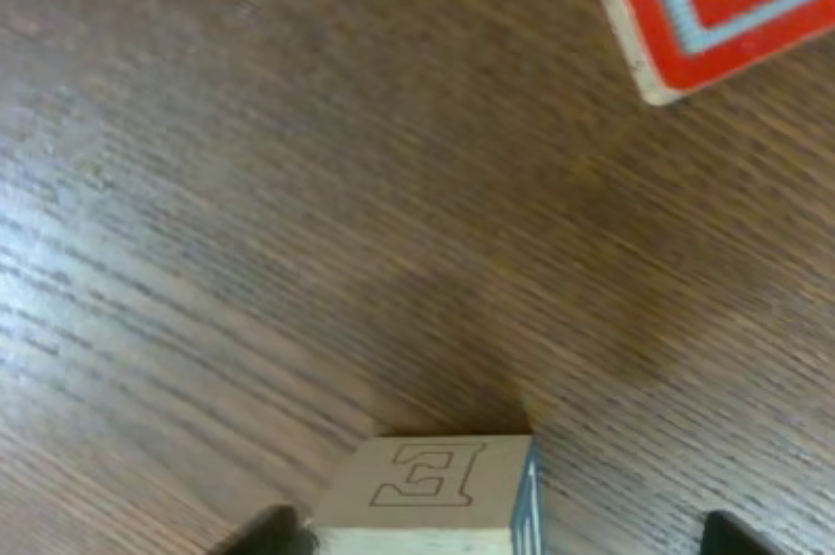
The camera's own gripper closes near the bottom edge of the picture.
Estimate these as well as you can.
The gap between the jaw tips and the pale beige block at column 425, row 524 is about 1.0 cm.
